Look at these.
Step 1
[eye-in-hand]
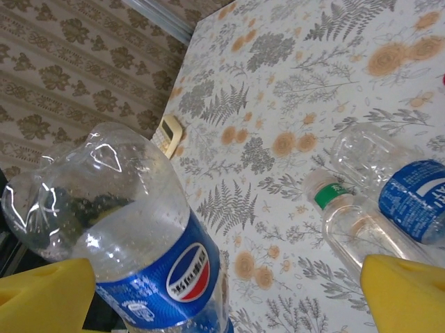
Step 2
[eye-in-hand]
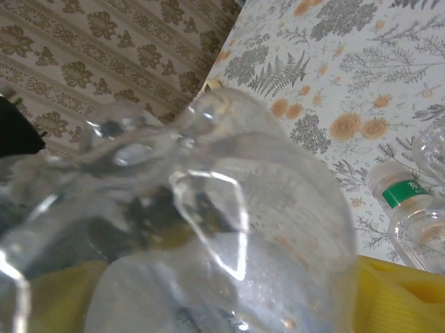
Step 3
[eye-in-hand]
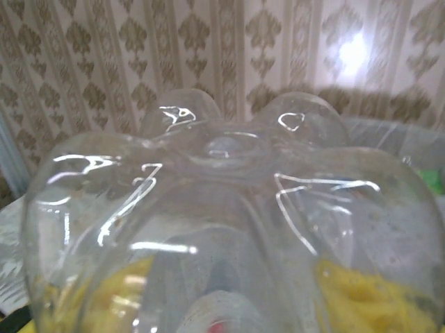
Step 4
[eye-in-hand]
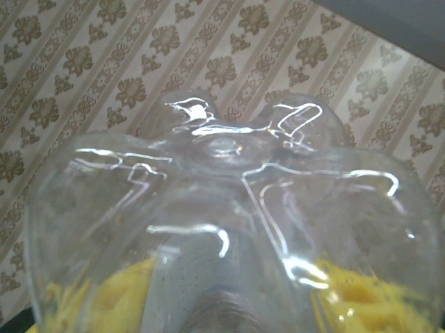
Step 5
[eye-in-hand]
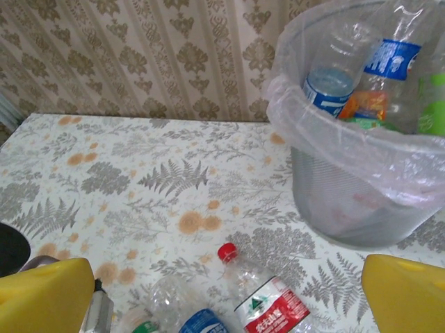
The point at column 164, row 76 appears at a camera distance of 619mm.
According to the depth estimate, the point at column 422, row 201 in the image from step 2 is 233mm from the camera.
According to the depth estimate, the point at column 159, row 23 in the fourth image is 586mm from the camera.
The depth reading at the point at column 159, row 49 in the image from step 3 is 586mm.
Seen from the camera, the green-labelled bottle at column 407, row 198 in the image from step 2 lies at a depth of 241mm.
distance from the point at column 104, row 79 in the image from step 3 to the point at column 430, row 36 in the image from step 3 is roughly 669mm
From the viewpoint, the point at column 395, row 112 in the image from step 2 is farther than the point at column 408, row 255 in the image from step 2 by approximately 63mm.
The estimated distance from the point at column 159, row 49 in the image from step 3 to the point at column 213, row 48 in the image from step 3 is 121mm.
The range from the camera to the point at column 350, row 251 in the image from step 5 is 435mm.
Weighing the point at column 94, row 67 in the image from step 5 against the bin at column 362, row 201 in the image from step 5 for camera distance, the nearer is the bin at column 362, row 201 in the image from step 5.
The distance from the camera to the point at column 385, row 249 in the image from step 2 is 281mm.
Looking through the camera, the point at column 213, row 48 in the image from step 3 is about 557mm away.
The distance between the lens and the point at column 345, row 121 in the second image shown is 377mm.
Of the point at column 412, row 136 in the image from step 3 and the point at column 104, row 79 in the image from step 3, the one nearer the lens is the point at column 412, row 136 in the image from step 3.
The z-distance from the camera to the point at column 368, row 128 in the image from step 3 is 469mm.
